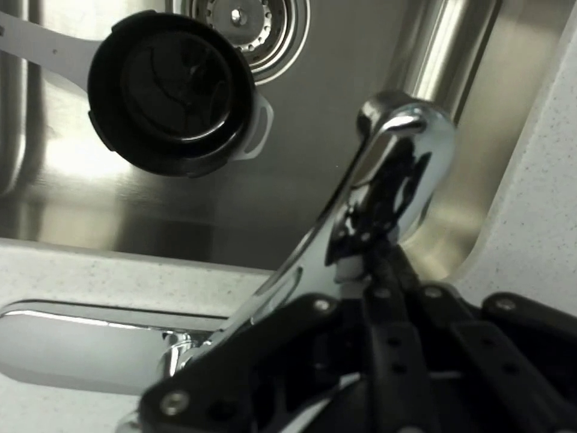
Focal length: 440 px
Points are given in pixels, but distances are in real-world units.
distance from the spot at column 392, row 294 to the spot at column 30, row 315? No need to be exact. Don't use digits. twenty-four centimetres
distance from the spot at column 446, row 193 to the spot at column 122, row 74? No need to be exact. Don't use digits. twenty-nine centimetres
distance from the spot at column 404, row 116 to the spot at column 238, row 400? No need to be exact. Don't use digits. nine centimetres
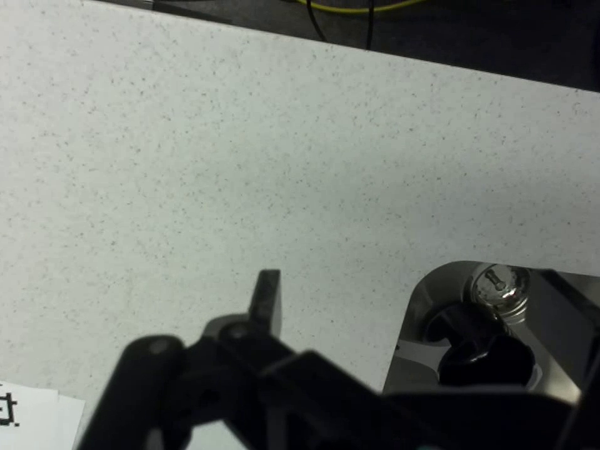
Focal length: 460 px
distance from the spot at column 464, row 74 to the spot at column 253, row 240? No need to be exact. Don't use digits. twenty-one centimetres
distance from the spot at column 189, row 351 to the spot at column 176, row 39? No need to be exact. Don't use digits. twenty-six centimetres
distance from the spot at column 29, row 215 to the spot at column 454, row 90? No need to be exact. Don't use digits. thirty-four centimetres
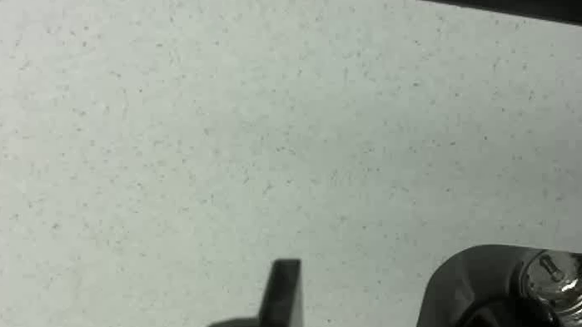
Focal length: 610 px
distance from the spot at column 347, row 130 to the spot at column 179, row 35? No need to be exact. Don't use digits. twelve centimetres
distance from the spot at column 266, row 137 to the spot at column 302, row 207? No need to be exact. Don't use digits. five centimetres
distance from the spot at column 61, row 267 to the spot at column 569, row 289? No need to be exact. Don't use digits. fifty centimetres
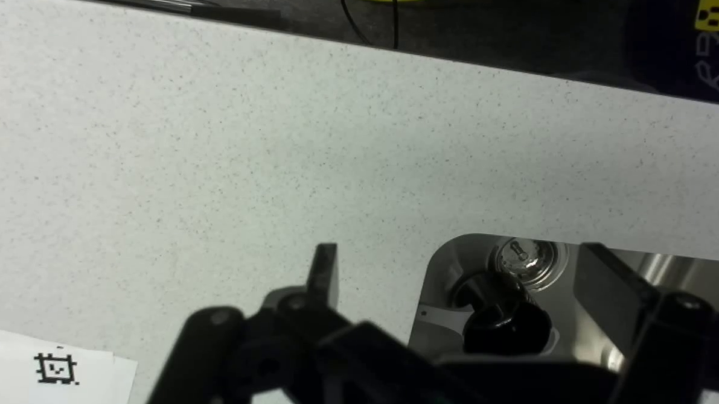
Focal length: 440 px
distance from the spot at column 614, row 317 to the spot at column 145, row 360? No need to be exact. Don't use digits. forty-seven centimetres
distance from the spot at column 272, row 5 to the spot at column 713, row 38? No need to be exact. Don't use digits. one hundred centimetres
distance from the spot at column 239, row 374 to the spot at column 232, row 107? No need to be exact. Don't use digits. thirty centimetres
